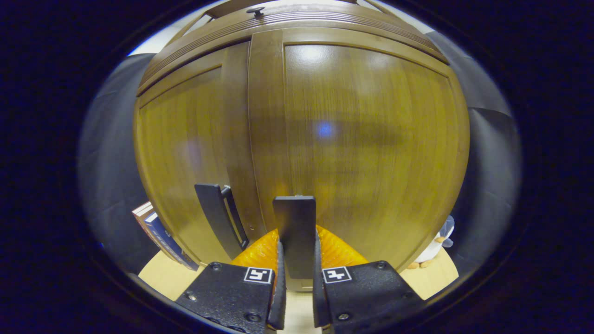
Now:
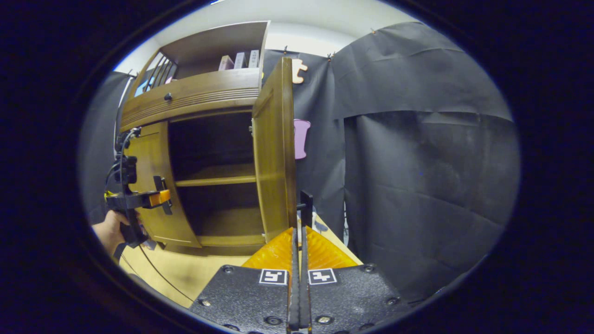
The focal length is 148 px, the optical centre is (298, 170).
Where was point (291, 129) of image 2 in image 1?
moved
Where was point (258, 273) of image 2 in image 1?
on the gripper
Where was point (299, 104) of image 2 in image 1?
hidden
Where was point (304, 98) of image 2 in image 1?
hidden
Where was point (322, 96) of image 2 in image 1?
hidden
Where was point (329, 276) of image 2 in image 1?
on the gripper
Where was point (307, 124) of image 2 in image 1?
hidden
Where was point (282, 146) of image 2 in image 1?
moved
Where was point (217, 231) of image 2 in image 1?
hidden
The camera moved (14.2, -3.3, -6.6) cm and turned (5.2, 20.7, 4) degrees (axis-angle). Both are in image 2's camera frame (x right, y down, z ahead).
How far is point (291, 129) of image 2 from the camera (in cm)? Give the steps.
Match in image 1: it moved, so can't triangulate
Depth by eye ~ 13.1 cm
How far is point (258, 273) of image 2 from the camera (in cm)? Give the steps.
Match in image 1: it moves with the camera, so can't triangulate
Depth by eye ~ 6.1 cm
